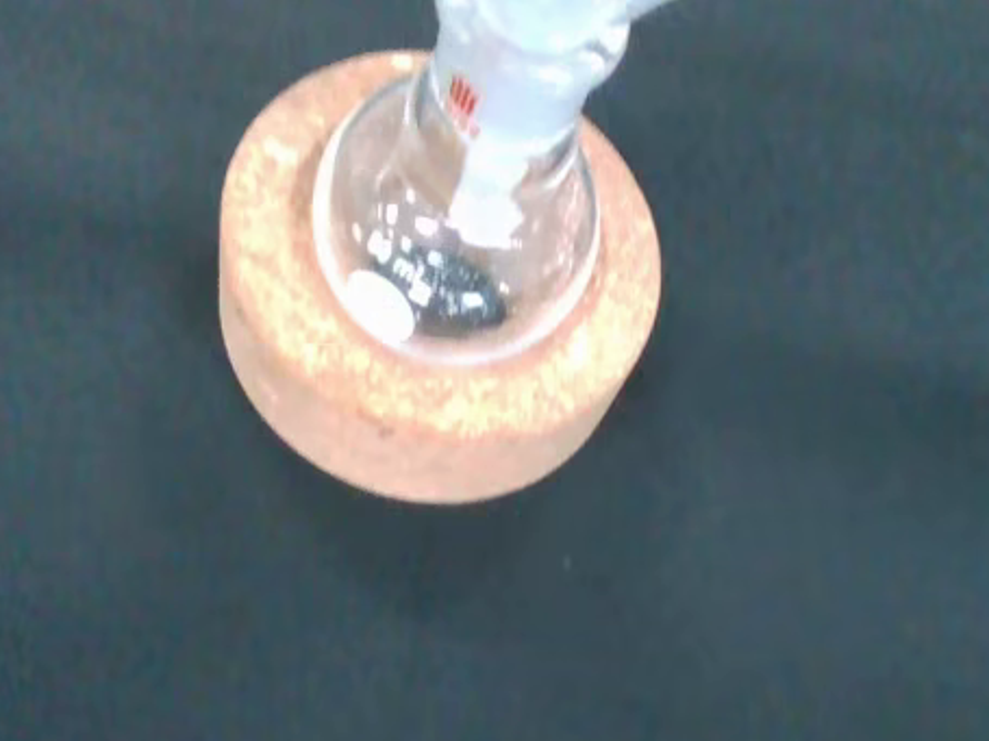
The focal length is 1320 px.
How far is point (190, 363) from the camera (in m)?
0.246
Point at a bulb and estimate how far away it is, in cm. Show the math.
Pixel: (453, 207)
Edges: (323, 160), (594, 197)
Size in pixels = sqrt((594 - 323)^2 + (197 - 160)^2) = 274 px
Physical size: about 4.7 cm
Depth = focal length * physical size / size in pixels = 1320 * 4.7 / 274 = 22.6 cm
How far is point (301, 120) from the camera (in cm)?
23.7
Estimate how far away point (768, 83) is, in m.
0.308
